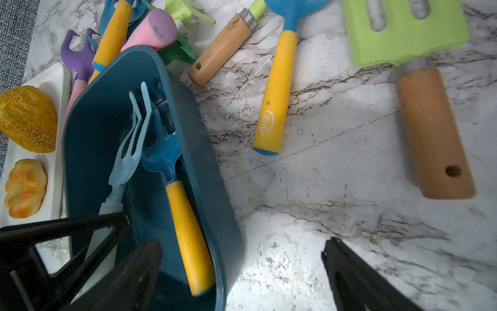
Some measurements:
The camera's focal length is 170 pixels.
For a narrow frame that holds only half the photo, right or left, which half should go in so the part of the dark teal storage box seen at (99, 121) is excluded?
right

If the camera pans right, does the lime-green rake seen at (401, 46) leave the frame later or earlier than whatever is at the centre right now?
later

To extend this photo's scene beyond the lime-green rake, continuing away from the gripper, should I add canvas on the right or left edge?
right

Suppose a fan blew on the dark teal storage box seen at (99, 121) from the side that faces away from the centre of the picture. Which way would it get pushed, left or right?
right

